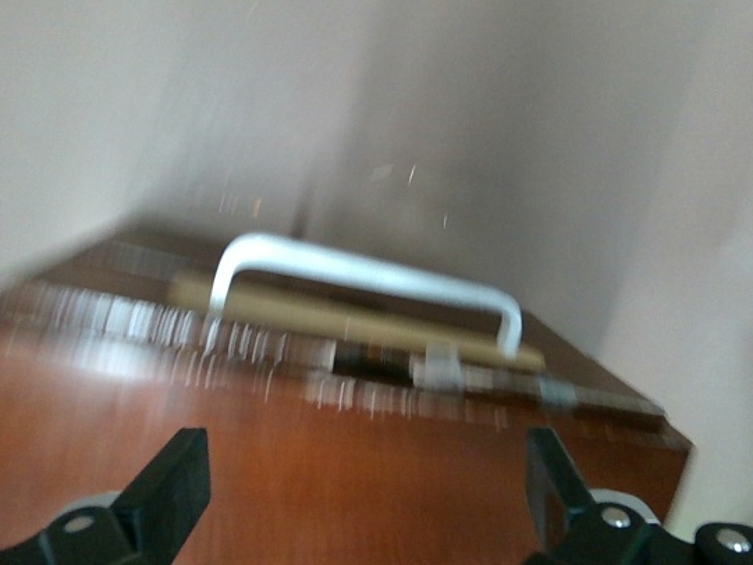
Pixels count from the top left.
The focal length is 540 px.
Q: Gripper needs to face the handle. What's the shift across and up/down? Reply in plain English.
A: That's 0.057 m left and 0.045 m up.
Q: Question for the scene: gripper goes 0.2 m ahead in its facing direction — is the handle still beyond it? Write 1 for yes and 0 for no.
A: 0
